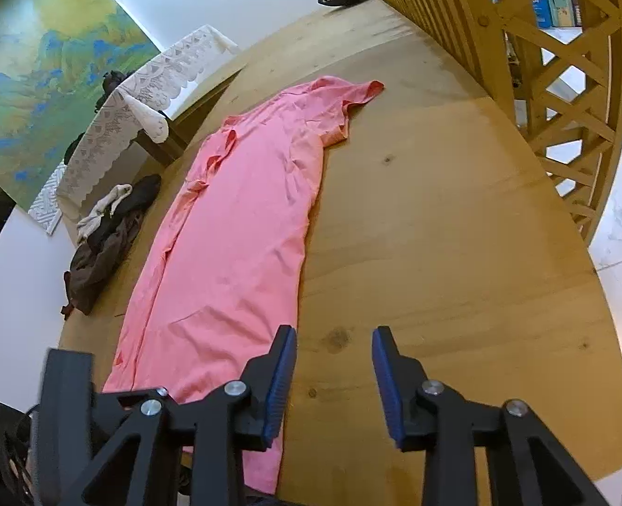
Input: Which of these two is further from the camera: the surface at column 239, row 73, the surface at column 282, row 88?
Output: The surface at column 239, row 73.
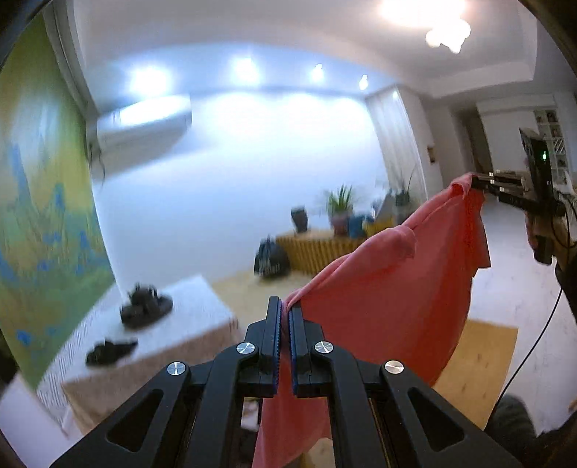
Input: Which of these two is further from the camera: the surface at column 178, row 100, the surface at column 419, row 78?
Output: The surface at column 419, row 78.
